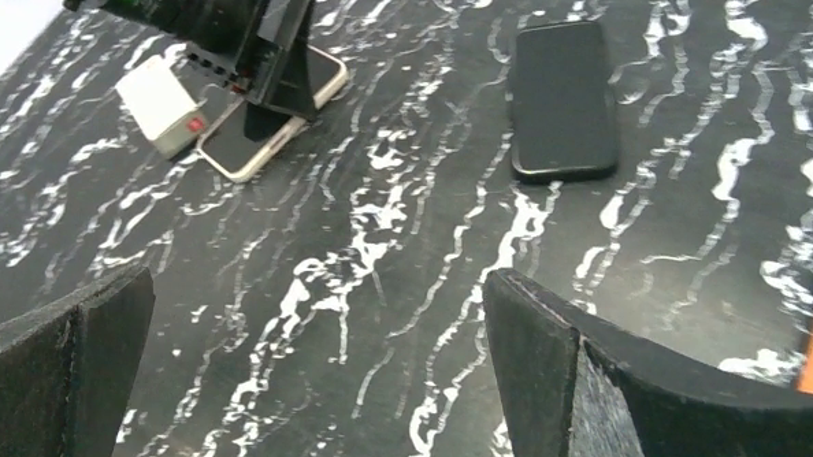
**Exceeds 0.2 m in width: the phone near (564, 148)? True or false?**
false

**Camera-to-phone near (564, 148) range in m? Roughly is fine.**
0.43 m

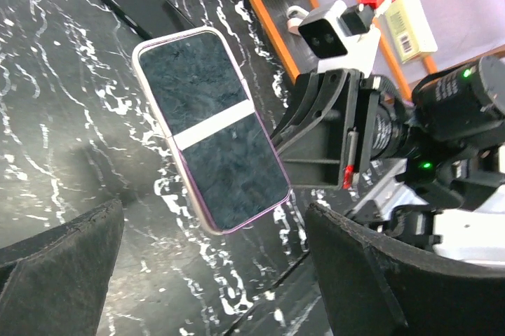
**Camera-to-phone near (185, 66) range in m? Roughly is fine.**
0.22 m

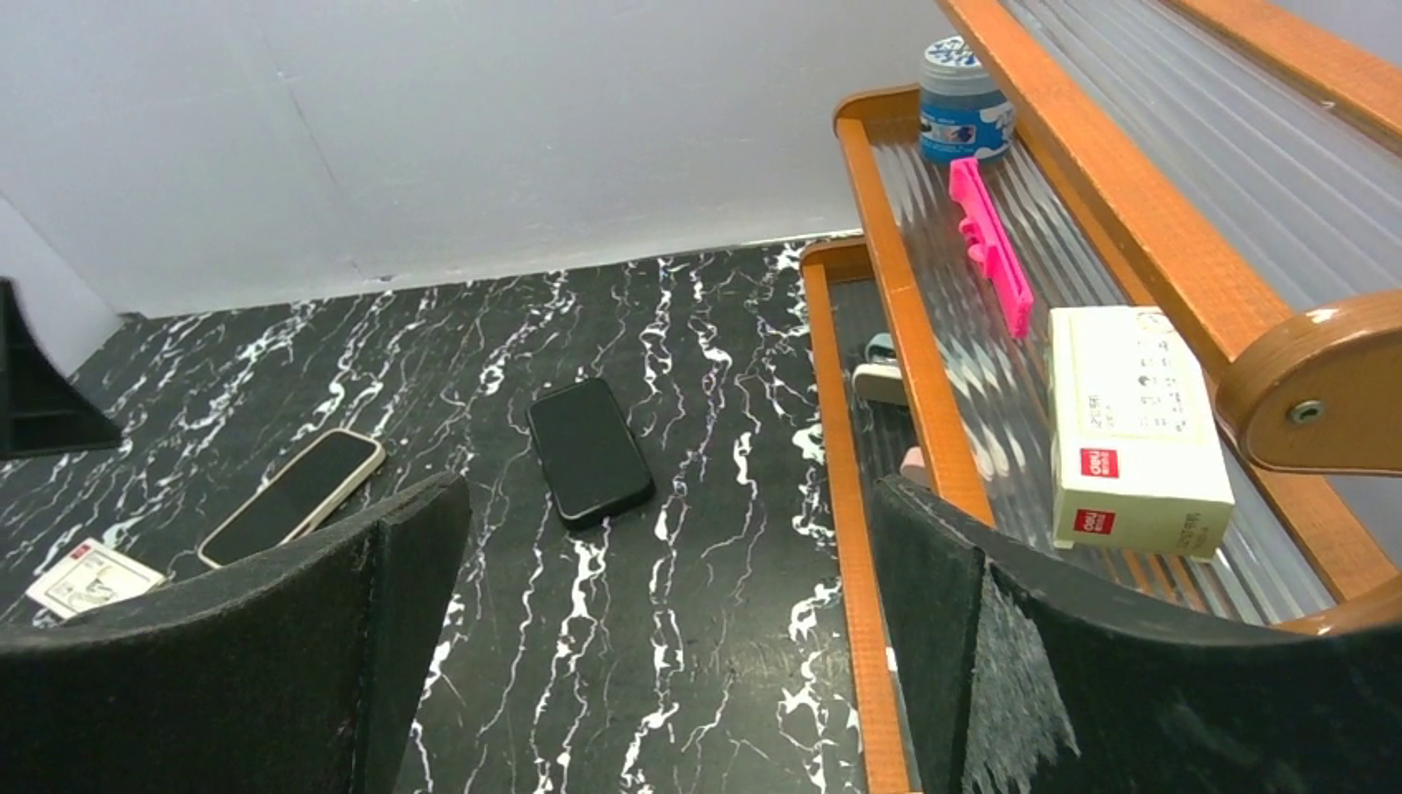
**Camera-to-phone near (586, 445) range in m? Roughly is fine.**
0.58 m

